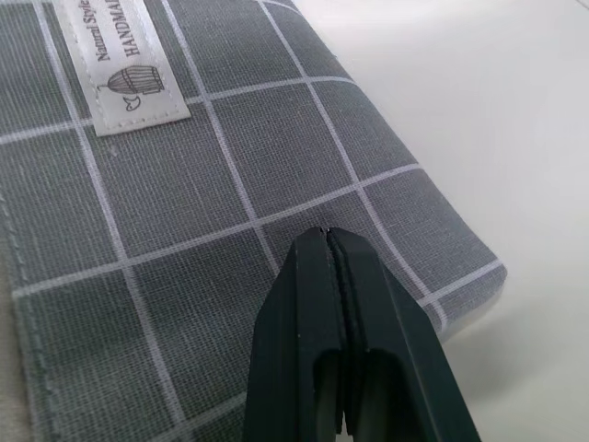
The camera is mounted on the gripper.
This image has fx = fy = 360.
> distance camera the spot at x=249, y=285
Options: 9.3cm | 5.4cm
9.3cm
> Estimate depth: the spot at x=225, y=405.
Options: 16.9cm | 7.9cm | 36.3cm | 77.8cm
7.9cm
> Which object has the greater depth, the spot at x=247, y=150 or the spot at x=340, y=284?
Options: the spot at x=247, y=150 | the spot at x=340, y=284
the spot at x=247, y=150
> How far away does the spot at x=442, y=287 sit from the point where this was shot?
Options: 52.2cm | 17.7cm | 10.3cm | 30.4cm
10.3cm
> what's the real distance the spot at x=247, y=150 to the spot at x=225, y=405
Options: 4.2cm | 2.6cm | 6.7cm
6.7cm
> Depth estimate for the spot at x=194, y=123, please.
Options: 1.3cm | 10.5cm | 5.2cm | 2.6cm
10.5cm
